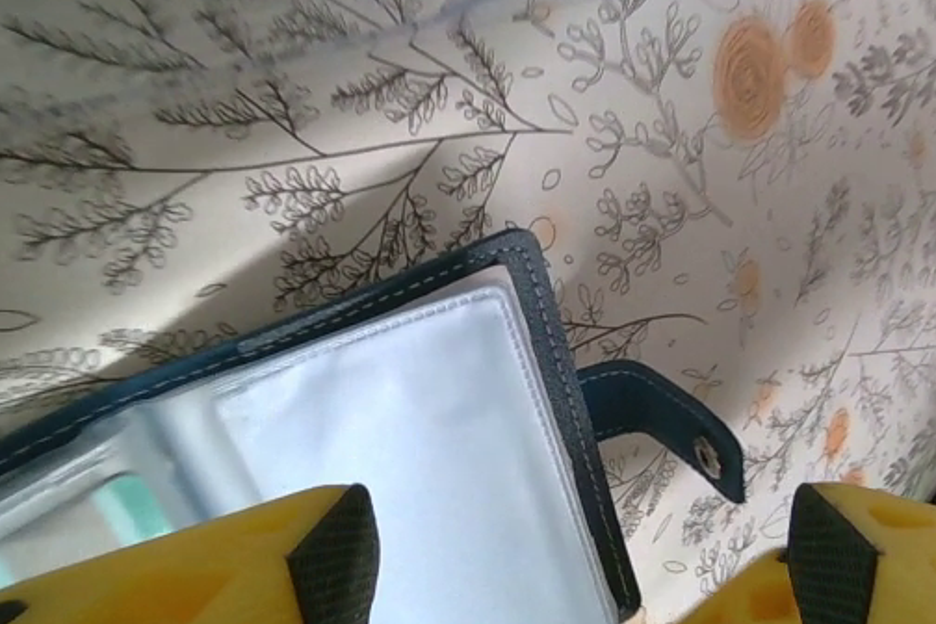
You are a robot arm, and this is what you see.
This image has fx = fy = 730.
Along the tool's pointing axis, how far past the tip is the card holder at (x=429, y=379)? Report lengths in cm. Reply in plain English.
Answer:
Projected onto the approach axis, the distance from the fingertips to the card holder at (x=429, y=379) comes to 4.0 centimetres.
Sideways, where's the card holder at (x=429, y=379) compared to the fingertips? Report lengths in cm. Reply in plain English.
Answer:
The left-right offset of the card holder at (x=429, y=379) with respect to the end effector is 2.8 centimetres left.
